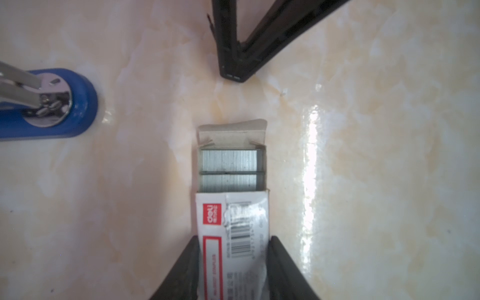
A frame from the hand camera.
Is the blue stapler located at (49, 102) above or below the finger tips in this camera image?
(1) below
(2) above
2
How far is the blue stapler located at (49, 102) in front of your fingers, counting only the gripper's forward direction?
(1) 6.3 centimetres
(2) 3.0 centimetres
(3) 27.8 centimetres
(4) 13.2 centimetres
2
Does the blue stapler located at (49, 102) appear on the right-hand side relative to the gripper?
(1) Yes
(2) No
2
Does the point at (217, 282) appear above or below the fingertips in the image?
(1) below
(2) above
1
